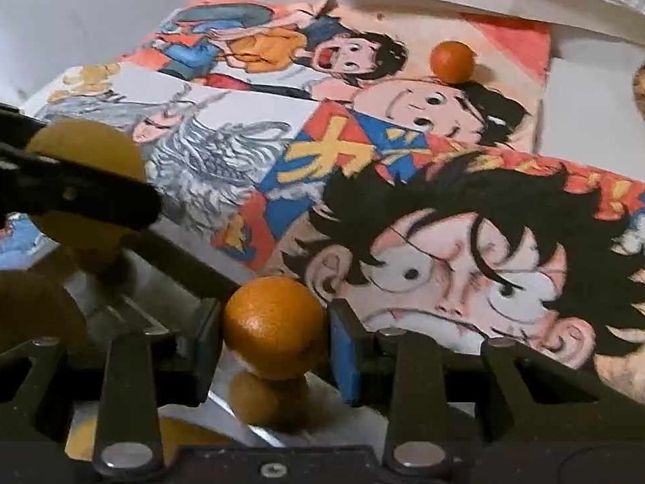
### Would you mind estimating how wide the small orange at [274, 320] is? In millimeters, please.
31 millimeters.

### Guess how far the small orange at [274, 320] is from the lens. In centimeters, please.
13.5 centimeters.

